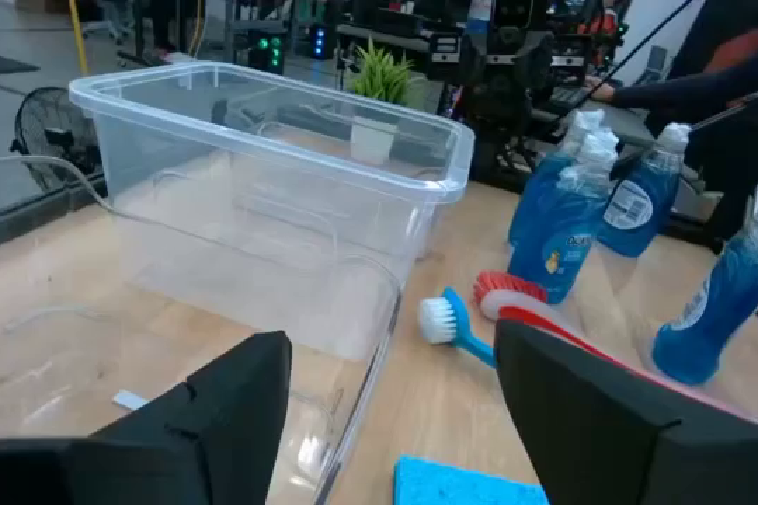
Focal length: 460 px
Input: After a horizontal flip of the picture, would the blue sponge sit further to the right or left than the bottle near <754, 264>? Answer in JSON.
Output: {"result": "right"}
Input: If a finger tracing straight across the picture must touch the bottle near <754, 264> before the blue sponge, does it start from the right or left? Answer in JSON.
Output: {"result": "right"}
